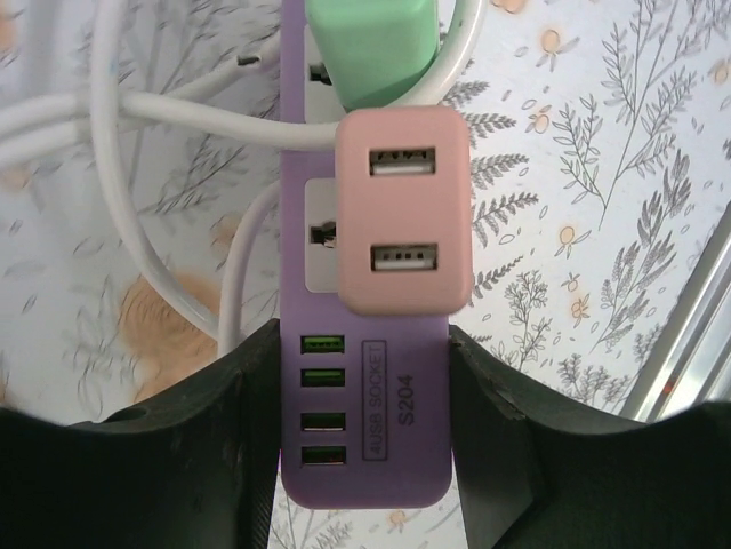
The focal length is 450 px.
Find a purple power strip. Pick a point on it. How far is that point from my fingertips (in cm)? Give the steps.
Where the fingertips would meet: at (364, 332), depth ≈ 14.9 cm
Purple power strip: at (394, 439), depth ≈ 12.4 cm
Forward = object depth - fingertip depth = 12.4 - 14.9 = -2.5 cm
Right of the fingertips ≈ 0.8 cm
Down from the fingertips ≈ 2.7 cm
Distance = √(forward² + right² + down²) = √((-2.5)² + 0.8² + 2.7²) = 3.8 cm
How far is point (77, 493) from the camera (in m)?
0.046
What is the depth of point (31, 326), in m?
0.177
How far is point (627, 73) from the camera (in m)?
0.205
